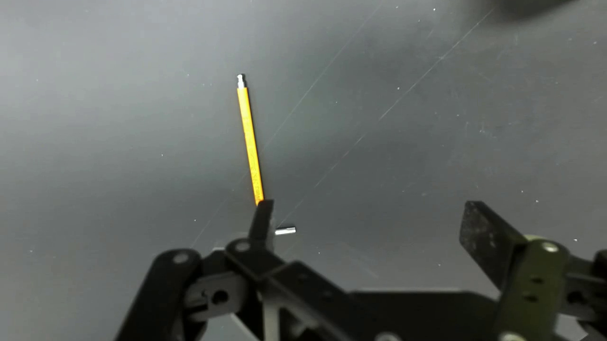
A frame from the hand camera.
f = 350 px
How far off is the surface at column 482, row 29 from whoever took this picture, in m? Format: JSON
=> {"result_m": 0.284}
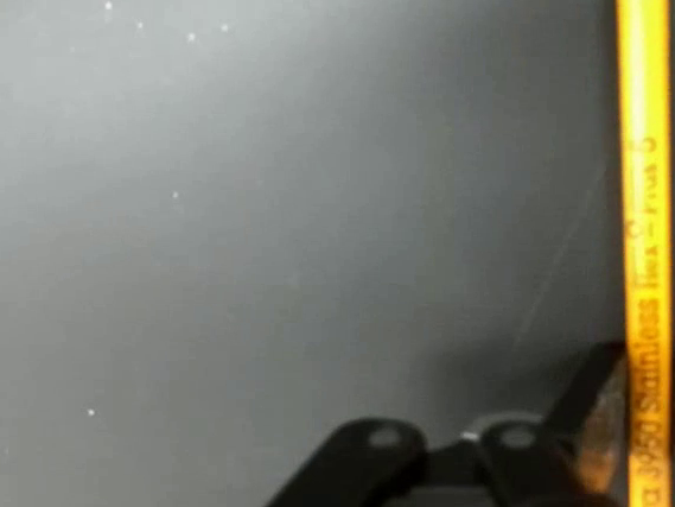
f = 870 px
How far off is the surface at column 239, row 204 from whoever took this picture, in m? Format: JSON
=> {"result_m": 0.166}
